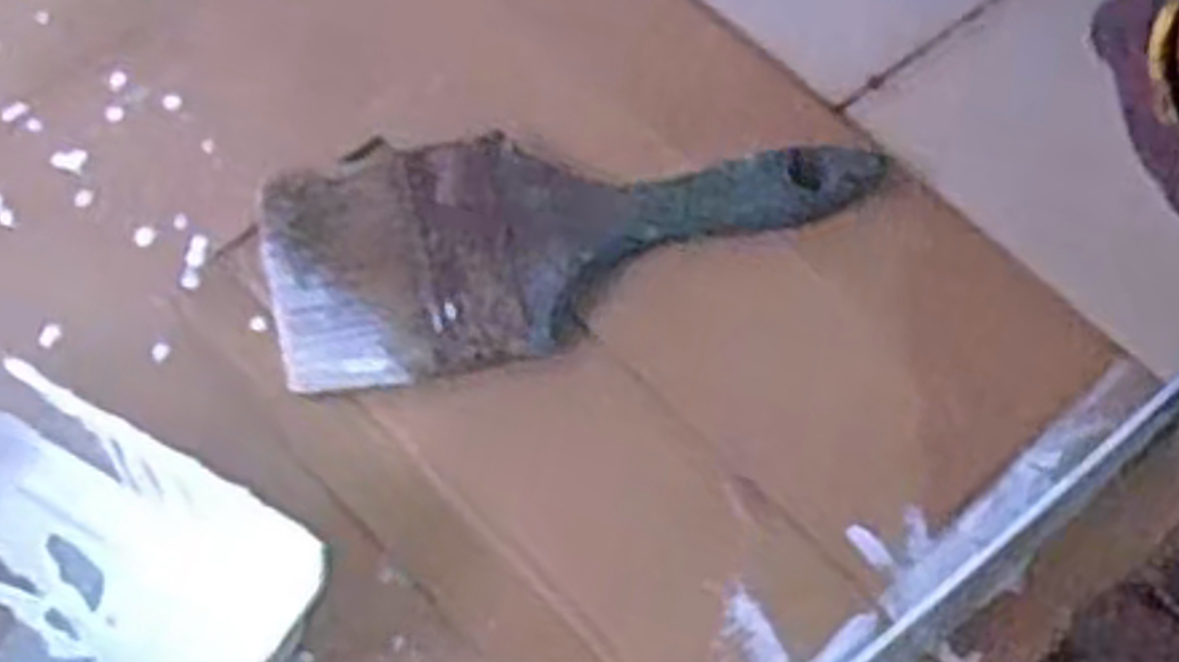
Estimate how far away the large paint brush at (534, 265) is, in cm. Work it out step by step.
Opposite edges: (267, 293), (890, 168)
Actual size across the line of sight ≈ 24.9 cm
Size in pixels = sqrt((890 - 267)^2 + (293 - 168)^2) = 635 px
Focal length ≈ 1570 px
Distance = focal length * actual size / size in pixels = 1570 * 24.9 / 635 = 61.6 cm
